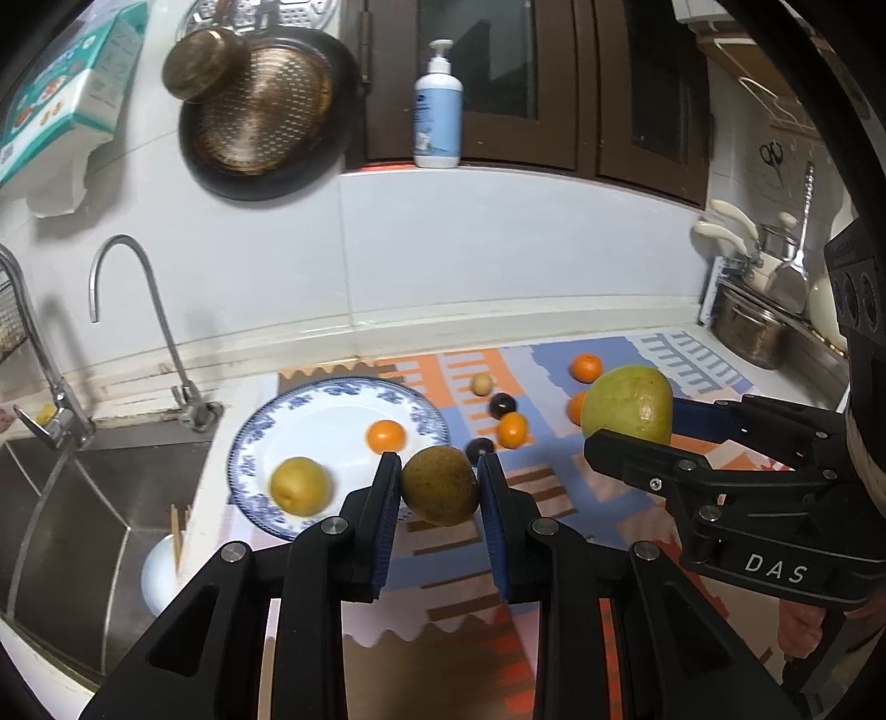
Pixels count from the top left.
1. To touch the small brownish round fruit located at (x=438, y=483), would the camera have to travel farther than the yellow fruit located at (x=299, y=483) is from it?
No.
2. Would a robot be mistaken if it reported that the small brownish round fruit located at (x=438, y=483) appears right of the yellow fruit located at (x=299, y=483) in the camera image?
No.
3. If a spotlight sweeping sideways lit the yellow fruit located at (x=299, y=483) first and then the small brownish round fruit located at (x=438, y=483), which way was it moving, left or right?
Right.
